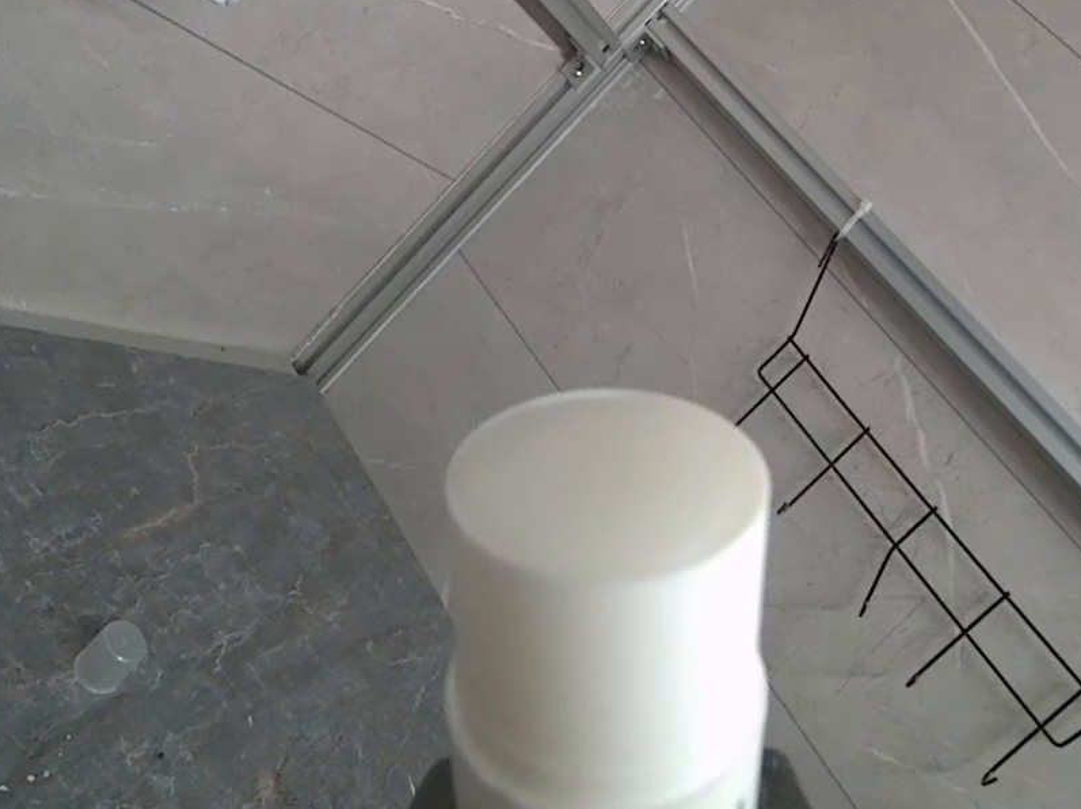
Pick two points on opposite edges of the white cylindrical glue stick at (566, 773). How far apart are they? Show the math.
Physical size ≈ 2.1 cm
Edges: (456, 773), (757, 773)
Size in pixels = 757 - 456 = 301 px
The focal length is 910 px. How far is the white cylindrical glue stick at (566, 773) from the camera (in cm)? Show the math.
Distance from the camera = focal length · physical size / size in pixels = 910 · 2.1 / 301 = 6.3 cm
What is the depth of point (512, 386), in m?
0.88
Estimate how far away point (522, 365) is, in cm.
88.0
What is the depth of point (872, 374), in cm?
75.5
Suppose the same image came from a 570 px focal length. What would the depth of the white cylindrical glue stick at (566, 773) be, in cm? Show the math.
Distance from the camera = focal length · physical size / size in pixels = 570 · 2.1 / 301 = 4.0 cm
